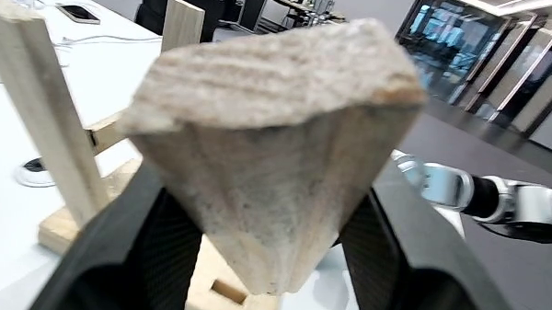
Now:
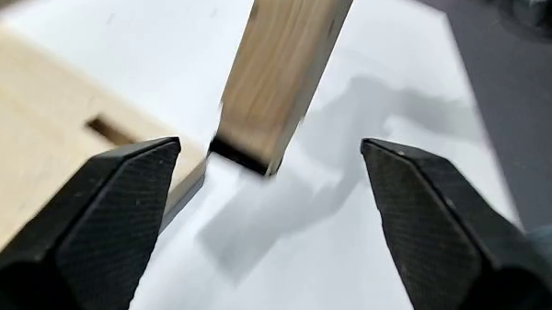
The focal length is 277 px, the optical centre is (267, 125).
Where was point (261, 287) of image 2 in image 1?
out of view
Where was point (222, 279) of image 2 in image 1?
out of view
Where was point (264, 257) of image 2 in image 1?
out of view
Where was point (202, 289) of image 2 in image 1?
out of view
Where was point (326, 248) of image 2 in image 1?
out of view
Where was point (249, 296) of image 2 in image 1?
out of view
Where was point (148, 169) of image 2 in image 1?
on the gripper
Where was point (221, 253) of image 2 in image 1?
out of view
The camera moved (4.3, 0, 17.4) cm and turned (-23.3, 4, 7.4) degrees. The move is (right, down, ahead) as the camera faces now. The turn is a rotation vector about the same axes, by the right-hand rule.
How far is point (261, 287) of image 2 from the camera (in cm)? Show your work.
Same point in image 1: out of view, so can't triangulate
Depth by eye ≈ 15.5 cm
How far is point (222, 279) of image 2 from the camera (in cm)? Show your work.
Same point in image 1: out of view, so can't triangulate
Depth by eye ≈ 15.3 cm
